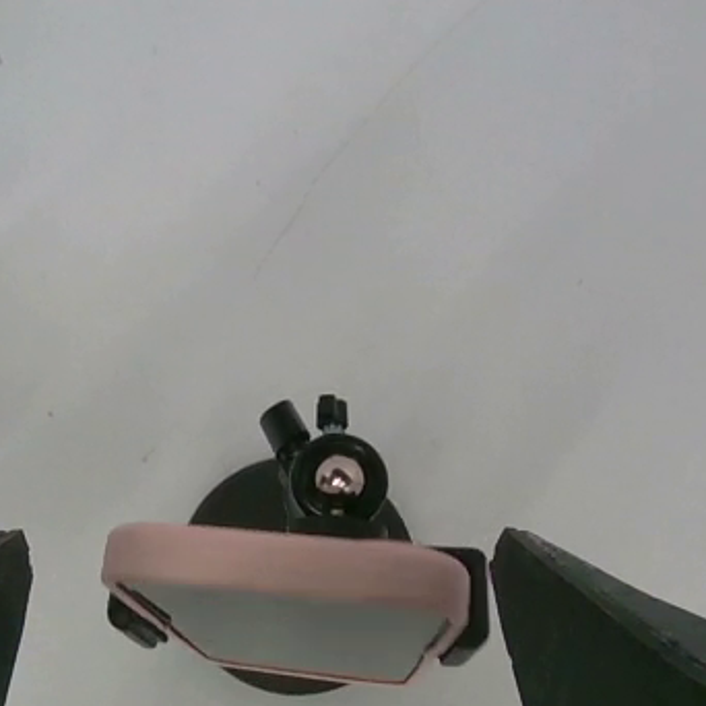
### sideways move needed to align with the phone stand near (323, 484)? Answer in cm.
1.7 cm to the right.

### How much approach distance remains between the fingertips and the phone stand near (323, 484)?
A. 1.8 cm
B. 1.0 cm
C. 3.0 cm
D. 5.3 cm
D

